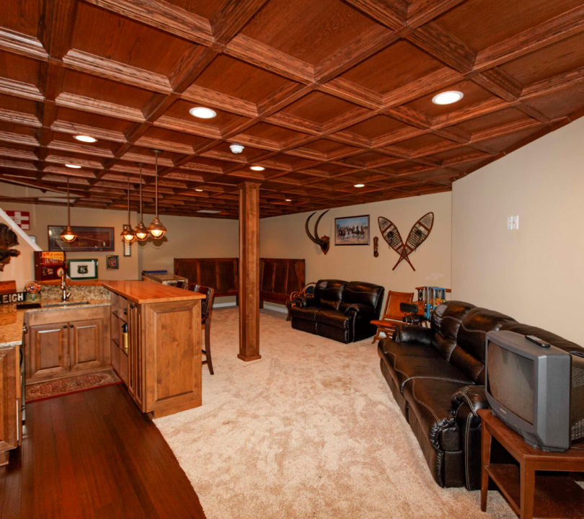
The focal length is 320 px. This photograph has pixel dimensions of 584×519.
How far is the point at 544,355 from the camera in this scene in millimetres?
1535

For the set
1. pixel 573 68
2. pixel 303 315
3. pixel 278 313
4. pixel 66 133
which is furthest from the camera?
pixel 278 313

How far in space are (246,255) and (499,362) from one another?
3343mm

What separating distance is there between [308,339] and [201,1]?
5.14 metres

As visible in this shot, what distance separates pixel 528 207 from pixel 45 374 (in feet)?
17.4

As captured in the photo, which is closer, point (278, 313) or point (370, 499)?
point (370, 499)

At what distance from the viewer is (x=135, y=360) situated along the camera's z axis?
309 centimetres

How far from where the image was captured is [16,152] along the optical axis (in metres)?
3.40

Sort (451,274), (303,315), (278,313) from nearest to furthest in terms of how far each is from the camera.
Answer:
(451,274)
(303,315)
(278,313)

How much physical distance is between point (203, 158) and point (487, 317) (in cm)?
337

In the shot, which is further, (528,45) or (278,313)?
(278,313)

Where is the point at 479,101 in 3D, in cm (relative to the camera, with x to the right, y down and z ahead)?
(138, -116, 239)

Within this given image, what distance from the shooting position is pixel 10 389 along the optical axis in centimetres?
235

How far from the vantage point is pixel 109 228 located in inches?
301

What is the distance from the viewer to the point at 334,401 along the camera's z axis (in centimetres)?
339

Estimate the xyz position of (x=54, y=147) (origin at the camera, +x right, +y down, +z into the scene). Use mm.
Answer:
(-2355, -1111, 3217)

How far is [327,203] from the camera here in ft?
22.9

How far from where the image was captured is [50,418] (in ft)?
9.80

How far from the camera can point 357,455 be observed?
248cm

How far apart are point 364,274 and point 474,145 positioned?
3.91 metres

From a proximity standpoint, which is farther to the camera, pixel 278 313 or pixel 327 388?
pixel 278 313

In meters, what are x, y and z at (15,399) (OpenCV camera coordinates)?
(-2.01, 1.02, 2.36)

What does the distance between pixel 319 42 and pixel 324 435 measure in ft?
9.37
